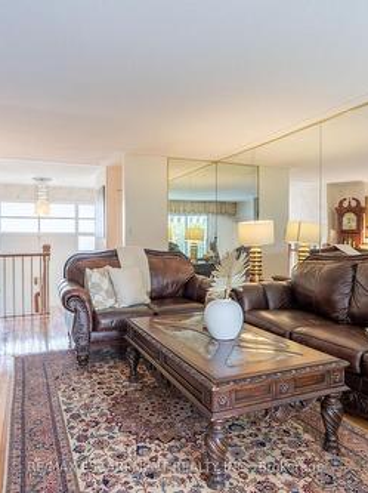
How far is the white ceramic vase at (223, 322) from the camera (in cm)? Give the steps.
Edges: (223, 298), (223, 340)
Physical span ≈ 26.2 cm
Span in pixels = 340 - 298 = 42 px
Focal length ≈ 360 px
Depth = focal length · physical span / span in pixels = 360 · 26.2 / 42 = 224.6 cm
